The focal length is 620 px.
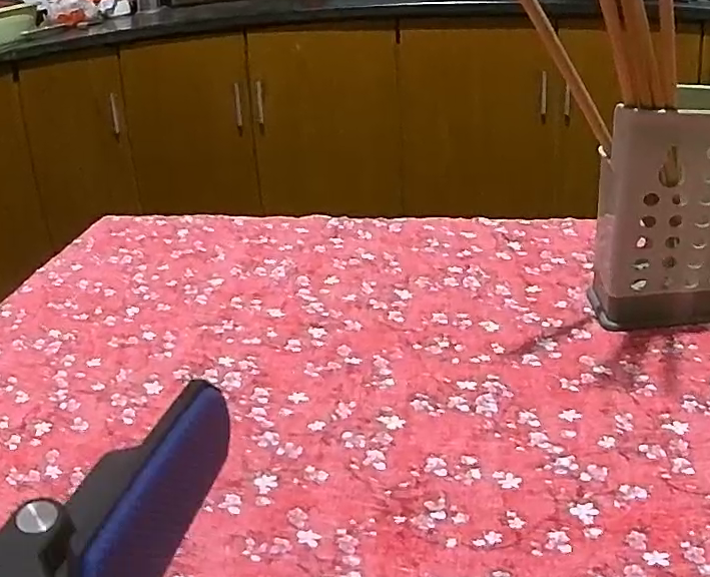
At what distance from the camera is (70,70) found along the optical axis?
5.088ft

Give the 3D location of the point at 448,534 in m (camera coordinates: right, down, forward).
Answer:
(0.036, 0.107, 0.251)

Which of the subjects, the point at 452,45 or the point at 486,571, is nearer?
the point at 486,571

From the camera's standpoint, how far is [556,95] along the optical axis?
55.12 inches

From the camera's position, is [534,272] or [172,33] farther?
[172,33]

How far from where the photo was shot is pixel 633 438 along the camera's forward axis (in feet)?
0.932

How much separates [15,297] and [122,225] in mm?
148

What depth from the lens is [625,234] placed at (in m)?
0.339

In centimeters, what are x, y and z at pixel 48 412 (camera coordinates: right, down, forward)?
(-19.0, 7.8, 34.0)

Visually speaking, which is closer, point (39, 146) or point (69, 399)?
point (69, 399)

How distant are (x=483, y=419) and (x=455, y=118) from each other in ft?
4.154

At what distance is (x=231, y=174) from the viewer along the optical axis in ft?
5.352

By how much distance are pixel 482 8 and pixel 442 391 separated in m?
1.243

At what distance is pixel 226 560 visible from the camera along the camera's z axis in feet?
0.814

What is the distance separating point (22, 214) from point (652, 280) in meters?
1.804

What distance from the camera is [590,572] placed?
0.220 m

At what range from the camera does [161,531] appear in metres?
0.088
